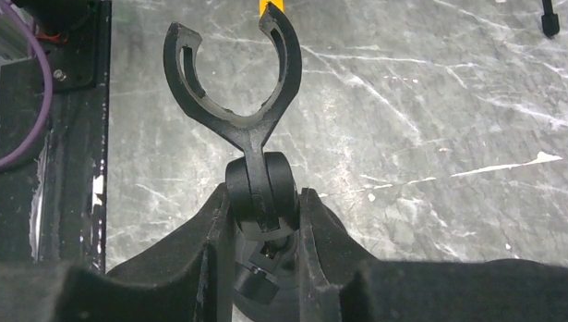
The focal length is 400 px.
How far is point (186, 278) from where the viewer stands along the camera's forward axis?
0.069 m

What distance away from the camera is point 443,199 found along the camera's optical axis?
36.3 centimetres

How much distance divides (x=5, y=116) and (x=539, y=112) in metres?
0.553

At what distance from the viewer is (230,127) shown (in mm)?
124

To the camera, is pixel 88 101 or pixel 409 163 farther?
pixel 88 101

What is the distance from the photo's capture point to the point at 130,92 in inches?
17.02

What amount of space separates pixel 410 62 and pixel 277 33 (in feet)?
1.017

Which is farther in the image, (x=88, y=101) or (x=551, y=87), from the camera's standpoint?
(x=88, y=101)

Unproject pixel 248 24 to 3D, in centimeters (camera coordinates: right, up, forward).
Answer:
(-3.9, 15.2, 44.2)

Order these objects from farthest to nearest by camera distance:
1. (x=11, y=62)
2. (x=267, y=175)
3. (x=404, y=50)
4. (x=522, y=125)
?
(x=11, y=62), (x=404, y=50), (x=522, y=125), (x=267, y=175)

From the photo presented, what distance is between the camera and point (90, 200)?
1.306 ft

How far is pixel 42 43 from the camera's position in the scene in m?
0.453

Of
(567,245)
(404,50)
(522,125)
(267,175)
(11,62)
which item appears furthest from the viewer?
(11,62)

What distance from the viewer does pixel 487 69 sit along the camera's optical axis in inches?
15.58

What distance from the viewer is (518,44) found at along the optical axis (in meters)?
0.400

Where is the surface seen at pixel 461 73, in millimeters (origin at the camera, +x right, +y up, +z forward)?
(178, 88, 397)

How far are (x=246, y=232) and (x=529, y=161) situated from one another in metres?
0.337

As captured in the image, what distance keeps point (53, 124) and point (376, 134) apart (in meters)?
0.340

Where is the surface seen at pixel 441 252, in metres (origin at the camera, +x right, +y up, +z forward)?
(0.137, -0.079, 0.350)

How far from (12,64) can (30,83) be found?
4.0cm

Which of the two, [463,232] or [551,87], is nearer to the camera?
[463,232]

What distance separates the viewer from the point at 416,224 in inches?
14.13

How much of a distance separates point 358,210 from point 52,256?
29.3cm
